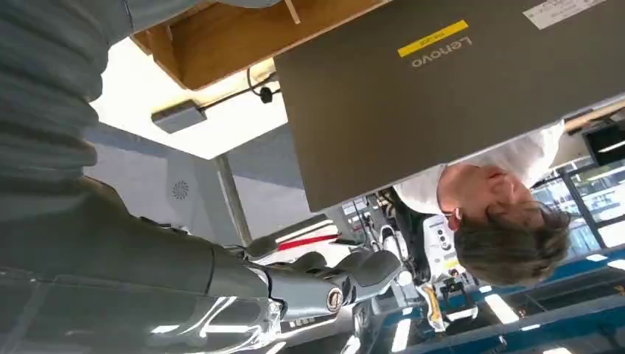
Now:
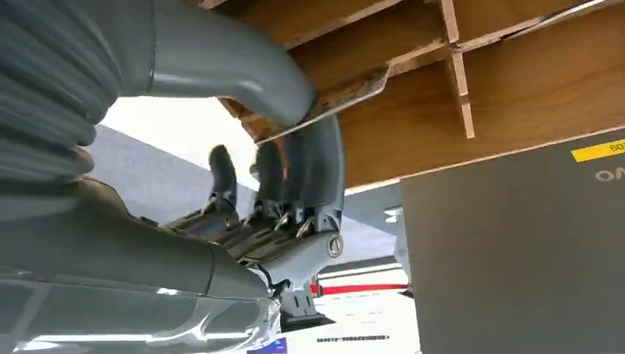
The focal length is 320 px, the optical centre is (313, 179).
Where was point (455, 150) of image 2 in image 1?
[290, 35]
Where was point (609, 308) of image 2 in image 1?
[418, 144]
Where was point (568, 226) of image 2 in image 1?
[396, 100]
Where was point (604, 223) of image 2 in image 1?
[416, 94]
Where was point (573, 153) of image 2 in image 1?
[399, 51]
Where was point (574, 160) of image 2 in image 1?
[399, 56]
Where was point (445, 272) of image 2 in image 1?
[321, 153]
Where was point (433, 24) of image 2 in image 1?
out of view
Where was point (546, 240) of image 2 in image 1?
[384, 113]
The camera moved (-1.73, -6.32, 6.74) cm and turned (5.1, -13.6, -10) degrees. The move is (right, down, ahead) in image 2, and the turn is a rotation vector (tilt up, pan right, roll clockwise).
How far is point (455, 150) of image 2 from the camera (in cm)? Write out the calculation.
In image 1: (290, 35)
Lens distortion: small
Corrected for the turn = (290, 35) rotated by (-5.1, 13.6, 10) degrees = (388, 70)
Shift in y = 70 - 150 = -80 px
Pixels from centre = 70 - 179 = -109 px
Depth = (focal length * move down - pixels from centre * move ahead) / shift = (320 * (-6.32) - (-109) * 6.74) / (-80) = (-2022.4 - (-734.66)) / (-80) = -1287.74 / (-80) = 16.1 cm
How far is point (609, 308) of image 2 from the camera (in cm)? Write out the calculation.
In image 1: (418, 144)
Lens distortion: small
Corrected for the turn = (418, 144) rotated by (-5.1, 13.6, 10) degrees = (513, 198)
Shift in y = 198 - 308 = -110 px
Pixels from centre = 198 - 179 = 19 px
Depth = (focal length * move down - pixels from centre * move ahead) / shift = (320 * (-6.32) - 19 * 6.74) / (-110) = (-2022.4 - 128.06) / (-110) = -2150.46 / (-110) = 19.5 cm
